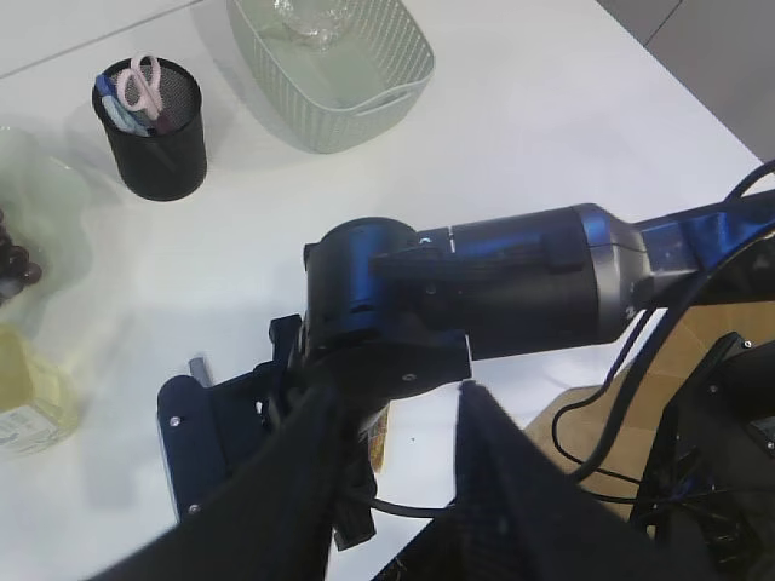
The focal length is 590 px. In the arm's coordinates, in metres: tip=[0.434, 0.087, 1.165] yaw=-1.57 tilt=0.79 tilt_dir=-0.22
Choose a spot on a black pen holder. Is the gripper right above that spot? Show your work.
Black pen holder: pixel (153, 139)
Spot straight below the gripper: (283, 499)
Offset right in the picture: about -0.129 m
Offset up in the picture: about 0.265 m
Picture right, in the arm's axes = (cos(yaw), sin(yaw)) = (cos(-1.57), sin(-1.57)) = (0.001, -1.000)
Picture up, in the arm's axes = (-sin(yaw), cos(yaw)) = (1.000, 0.001)
Move = offset right * picture right + offset up * picture up = -0.129 * (0.001, -1.000) + 0.265 * (1.000, 0.001) = (0.265, 0.129) m
Goal = tip + move = (0.434, 0.087) + (0.265, 0.129) = (0.699, 0.216) m
Distance to move = sqrt(0.265^2 + 0.129^2) = 0.295 m
Lined up (within 0.02 m)? 0.295 >= 0.02, so no
